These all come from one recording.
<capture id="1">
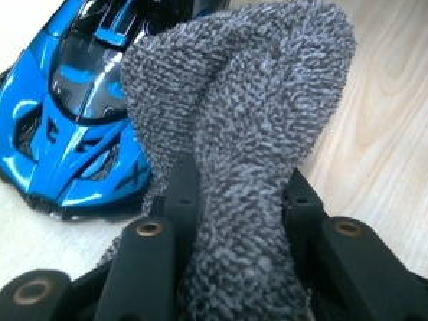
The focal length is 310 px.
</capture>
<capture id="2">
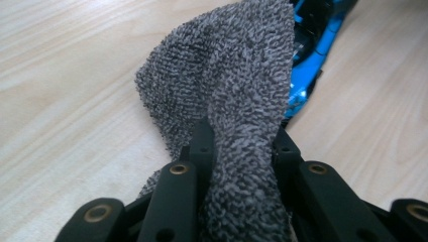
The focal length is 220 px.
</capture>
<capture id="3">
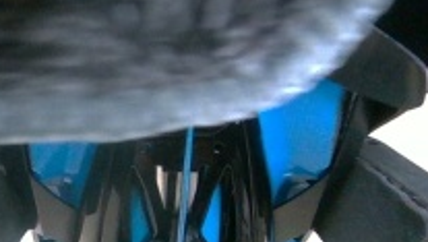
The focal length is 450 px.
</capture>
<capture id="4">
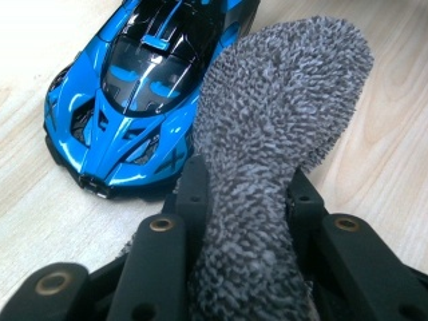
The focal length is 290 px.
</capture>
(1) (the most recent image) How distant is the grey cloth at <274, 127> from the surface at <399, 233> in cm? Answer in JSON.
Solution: {"answer_cm": 11.4}
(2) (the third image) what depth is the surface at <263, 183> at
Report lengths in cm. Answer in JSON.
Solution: {"answer_cm": 8.3}
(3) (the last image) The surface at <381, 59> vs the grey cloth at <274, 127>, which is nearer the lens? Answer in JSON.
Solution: {"answer": "grey cloth at <274, 127>"}
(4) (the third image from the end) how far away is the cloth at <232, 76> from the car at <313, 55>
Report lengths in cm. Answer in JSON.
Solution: {"answer_cm": 7.1}
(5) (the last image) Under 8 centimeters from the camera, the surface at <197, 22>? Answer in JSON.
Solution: {"answer": false}
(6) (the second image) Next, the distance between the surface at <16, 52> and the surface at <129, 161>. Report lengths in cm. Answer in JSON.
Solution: {"answer_cm": 9.7}
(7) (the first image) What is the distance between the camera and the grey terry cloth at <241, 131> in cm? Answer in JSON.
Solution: {"answer_cm": 8.2}
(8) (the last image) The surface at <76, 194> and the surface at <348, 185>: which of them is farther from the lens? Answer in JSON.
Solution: {"answer": "surface at <348, 185>"}
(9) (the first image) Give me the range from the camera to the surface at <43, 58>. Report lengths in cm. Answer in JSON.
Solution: {"answer_cm": 11.9}
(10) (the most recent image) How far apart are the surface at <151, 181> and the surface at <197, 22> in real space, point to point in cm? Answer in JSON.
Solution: {"answer_cm": 7.7}
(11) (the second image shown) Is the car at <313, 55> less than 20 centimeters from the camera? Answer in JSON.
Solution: {"answer": true}
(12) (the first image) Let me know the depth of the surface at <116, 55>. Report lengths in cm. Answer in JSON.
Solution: {"answer_cm": 11.8}
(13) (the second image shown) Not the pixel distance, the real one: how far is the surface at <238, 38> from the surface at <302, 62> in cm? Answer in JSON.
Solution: {"answer_cm": 5.7}
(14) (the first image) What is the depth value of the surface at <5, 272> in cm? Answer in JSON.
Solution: {"answer_cm": 11.2}
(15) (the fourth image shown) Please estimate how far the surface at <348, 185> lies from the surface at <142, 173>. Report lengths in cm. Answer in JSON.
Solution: {"answer_cm": 10.6}
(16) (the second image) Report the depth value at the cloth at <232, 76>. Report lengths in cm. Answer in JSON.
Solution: {"answer_cm": 8.6}
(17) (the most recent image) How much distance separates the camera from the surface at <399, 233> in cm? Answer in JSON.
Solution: {"answer_cm": 14.8}
